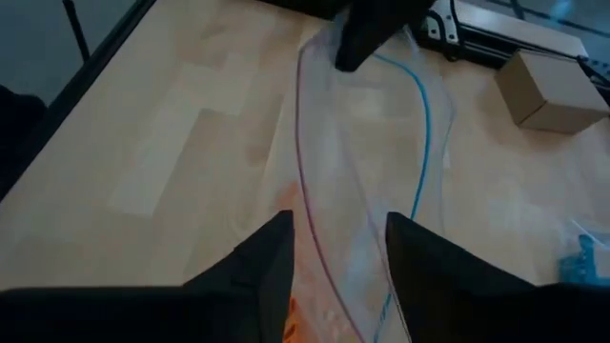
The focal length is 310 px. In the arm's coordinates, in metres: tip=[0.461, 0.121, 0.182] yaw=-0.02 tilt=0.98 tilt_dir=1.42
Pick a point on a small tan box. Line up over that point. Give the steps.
Small tan box: at (556, 103)
Spot straight below the gripper: (279, 315)
Error right in the image ≈ 0.345 m
Error up in the image ≈ 0.261 m
Image right, in the arm's axes = (cos(yaw), sin(yaw)) = (cos(-0.02), sin(-0.02)) = (1.000, -0.020)
Image up, in the arm's axes = (-sin(yaw), cos(yaw)) = (0.020, 1.000)
Move = error right × image right + error up × image up = 0.345 × (1.000, -0.020) + 0.261 × (0.020, 1.000) = (0.350, 0.254) m
Target = tip + move = (0.461, 0.121) + (0.350, 0.254) = (0.811, 0.375) m
Length of the move = √(0.350² + 0.254²) = 0.432 m
Lined up to begin with (within 0.02 m)? 0.432 ≥ 0.02, so no
